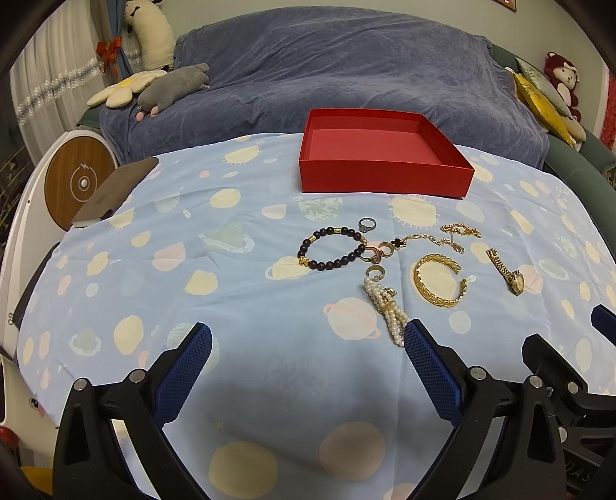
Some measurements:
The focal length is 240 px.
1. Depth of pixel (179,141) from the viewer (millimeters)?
827
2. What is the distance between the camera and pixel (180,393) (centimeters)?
7.2
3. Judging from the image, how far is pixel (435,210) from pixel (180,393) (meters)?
0.316
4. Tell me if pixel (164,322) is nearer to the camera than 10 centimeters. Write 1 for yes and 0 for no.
0
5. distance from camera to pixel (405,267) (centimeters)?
22.6
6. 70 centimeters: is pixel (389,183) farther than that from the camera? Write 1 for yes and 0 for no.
0
